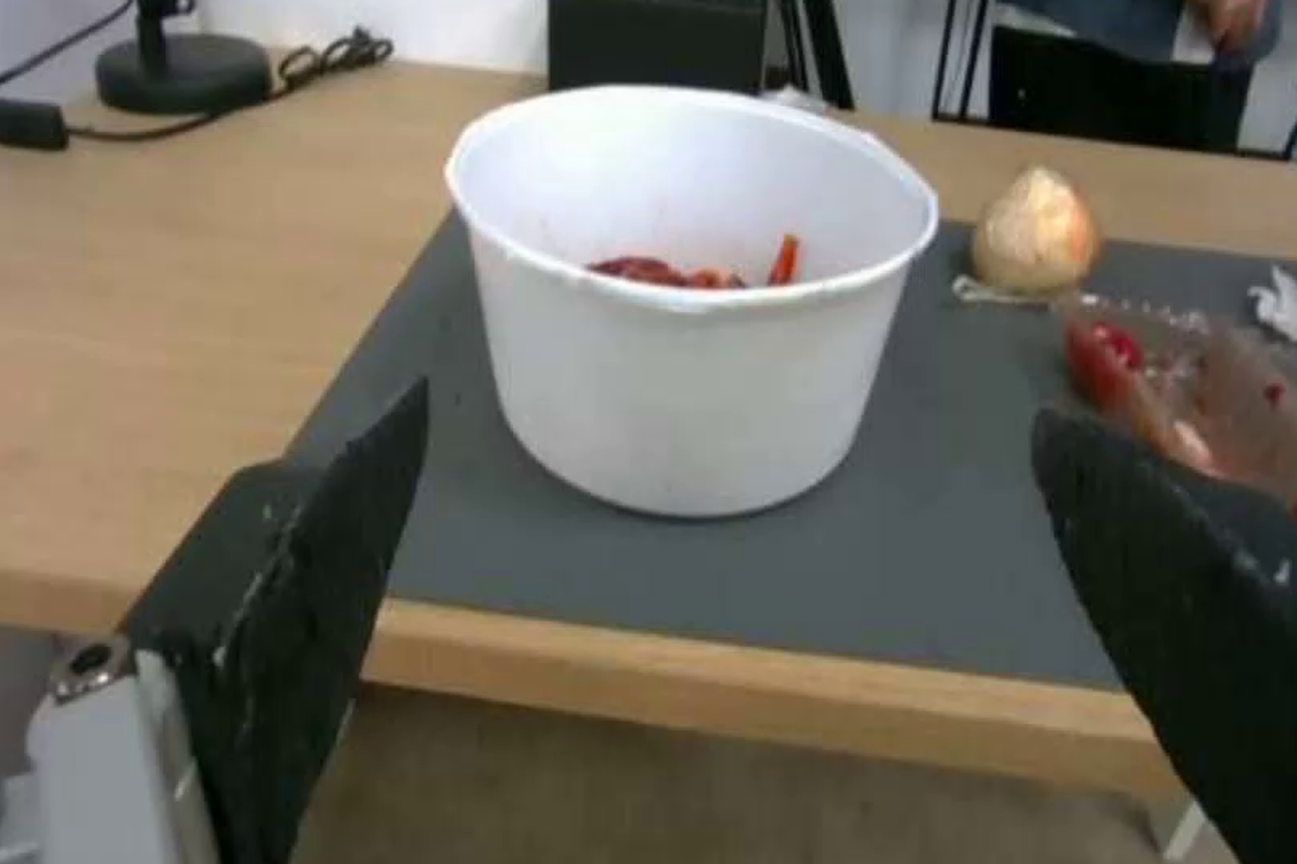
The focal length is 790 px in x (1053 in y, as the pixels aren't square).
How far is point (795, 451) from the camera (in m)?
0.336
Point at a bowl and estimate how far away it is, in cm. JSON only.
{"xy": [692, 298], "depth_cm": 27.6}
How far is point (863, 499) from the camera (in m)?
0.364
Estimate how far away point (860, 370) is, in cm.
33.6
